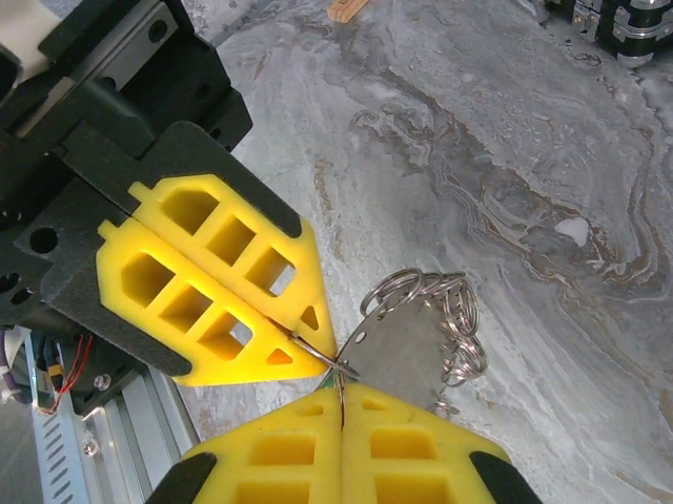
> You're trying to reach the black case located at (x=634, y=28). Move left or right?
right
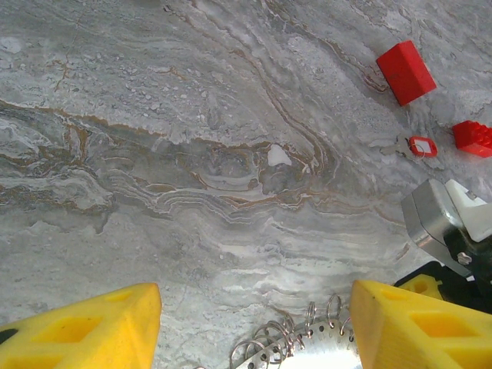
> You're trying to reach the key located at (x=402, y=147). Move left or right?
right
